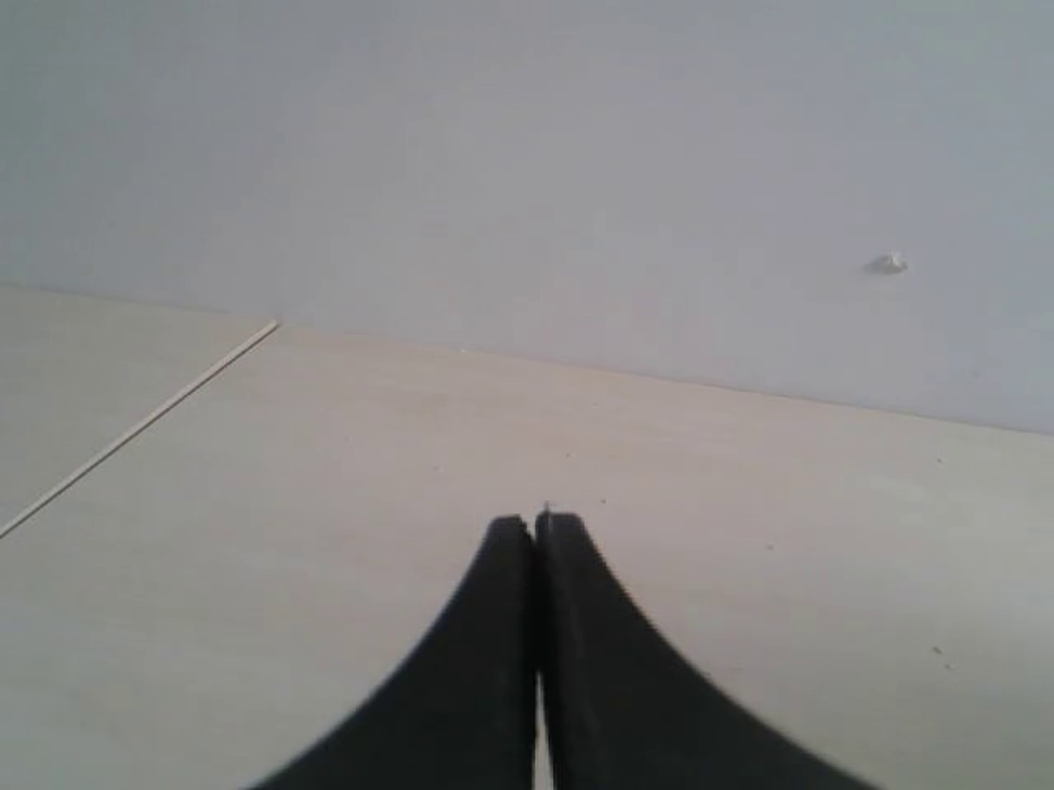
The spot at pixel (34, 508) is 0cm above the tabletop.
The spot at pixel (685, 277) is 10cm above the tabletop.
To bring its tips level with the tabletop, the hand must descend 22cm.
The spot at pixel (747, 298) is 9cm above the tabletop.
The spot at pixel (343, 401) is 0cm above the tabletop.
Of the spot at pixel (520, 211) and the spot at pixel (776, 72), the spot at pixel (520, 211) is lower.
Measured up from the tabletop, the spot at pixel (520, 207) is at 14cm.
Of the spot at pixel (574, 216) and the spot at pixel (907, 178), the spot at pixel (907, 178) is higher.
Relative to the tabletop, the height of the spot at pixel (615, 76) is 25cm.
